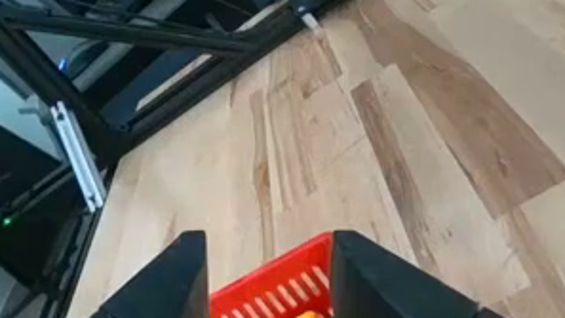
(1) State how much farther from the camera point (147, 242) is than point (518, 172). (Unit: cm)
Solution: 21.9 centimetres
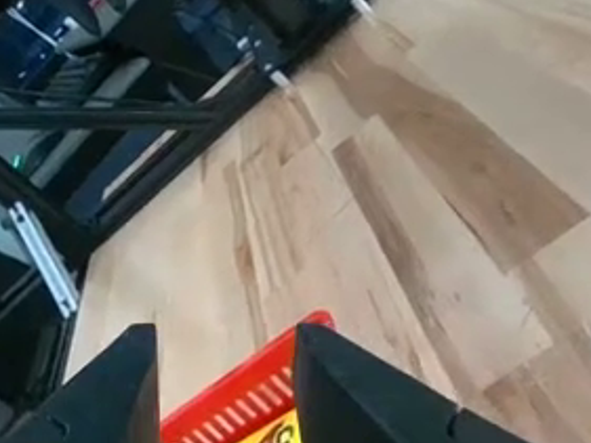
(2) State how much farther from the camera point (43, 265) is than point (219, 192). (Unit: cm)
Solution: 9.9 centimetres
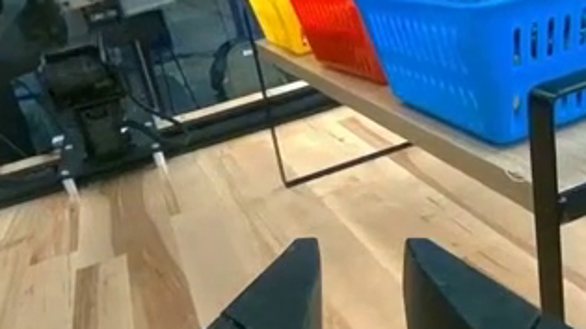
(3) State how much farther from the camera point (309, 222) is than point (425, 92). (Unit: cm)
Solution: 26.2 centimetres
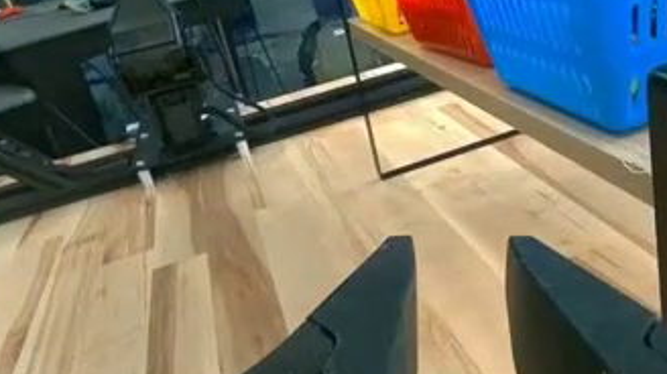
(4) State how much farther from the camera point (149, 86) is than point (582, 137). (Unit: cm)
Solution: 51.0 centimetres
